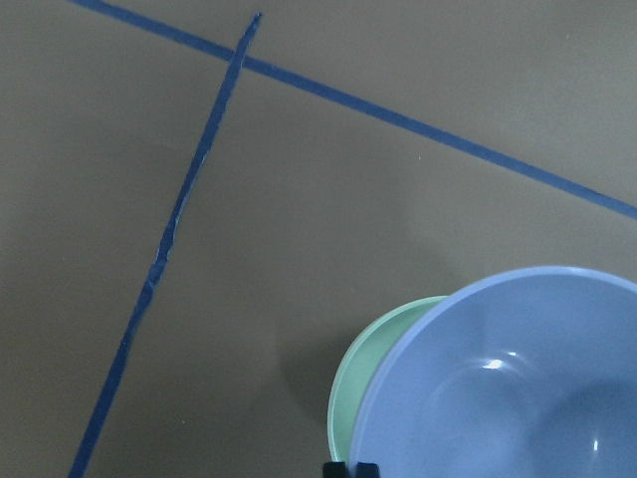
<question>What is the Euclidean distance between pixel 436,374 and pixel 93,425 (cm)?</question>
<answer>approx. 24.3 centimeters</answer>
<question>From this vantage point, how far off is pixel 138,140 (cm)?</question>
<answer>approx. 33.3 centimeters</answer>
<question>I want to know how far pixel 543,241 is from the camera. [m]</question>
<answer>approx. 0.364 meters</answer>
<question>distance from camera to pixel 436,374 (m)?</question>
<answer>approx. 0.210 meters</answer>
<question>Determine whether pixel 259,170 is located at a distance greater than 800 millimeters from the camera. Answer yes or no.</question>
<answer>no</answer>
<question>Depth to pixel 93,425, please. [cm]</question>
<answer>approx. 31.7 centimeters</answer>
